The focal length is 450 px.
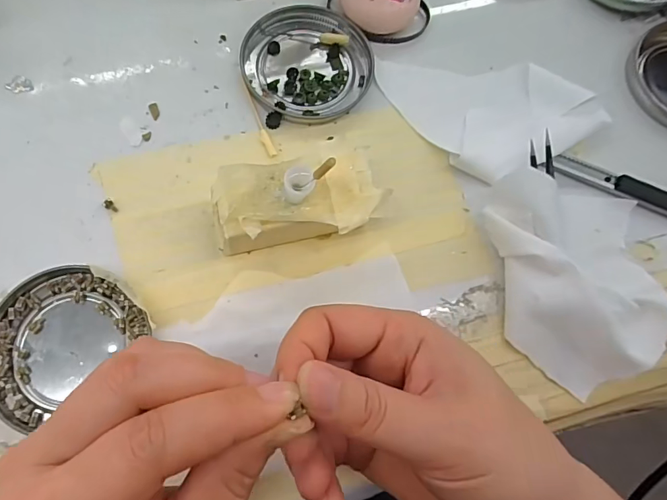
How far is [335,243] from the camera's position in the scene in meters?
0.250

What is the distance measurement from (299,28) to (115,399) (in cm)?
24.9

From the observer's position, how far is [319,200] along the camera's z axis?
0.720 feet

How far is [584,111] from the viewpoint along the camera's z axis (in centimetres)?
29.6

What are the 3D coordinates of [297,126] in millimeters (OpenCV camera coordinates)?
(-23, -74, 265)

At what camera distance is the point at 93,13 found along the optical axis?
0.869 ft

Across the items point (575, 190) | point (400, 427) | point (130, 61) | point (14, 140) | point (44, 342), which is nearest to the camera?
point (400, 427)

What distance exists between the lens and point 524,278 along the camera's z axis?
0.249 meters

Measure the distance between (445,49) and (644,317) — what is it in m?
0.190

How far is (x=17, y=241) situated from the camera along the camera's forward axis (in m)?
0.216

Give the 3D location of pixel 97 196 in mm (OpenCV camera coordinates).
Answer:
(-131, -29, 230)

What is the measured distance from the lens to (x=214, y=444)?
0.121 metres

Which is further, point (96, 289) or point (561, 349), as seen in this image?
point (561, 349)

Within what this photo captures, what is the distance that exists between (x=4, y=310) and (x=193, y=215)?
10.6 cm

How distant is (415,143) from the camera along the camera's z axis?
0.894ft

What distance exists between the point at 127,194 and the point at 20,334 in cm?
9.0

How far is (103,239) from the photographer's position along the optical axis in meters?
0.226

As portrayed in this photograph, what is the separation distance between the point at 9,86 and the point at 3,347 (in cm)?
15.6

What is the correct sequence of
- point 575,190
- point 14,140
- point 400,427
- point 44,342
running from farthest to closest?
point 575,190, point 14,140, point 44,342, point 400,427

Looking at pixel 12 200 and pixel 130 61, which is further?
pixel 130 61

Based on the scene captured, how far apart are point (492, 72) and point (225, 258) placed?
20.7 cm

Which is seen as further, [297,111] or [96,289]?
[297,111]

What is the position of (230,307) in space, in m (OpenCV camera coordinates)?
(-0.054, 0.030, 0.228)
